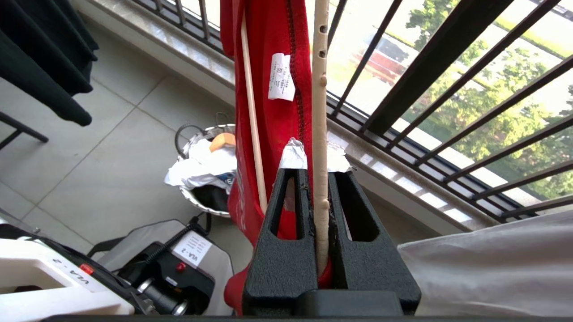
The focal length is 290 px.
The depth of the point at column 218, row 201 is 882 millimetres.
